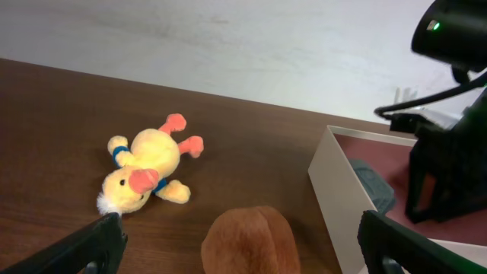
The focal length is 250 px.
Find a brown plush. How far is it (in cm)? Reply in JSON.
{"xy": [249, 246], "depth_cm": 18.8}
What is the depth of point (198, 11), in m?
0.524
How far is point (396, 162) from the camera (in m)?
0.404
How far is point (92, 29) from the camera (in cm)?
53.6
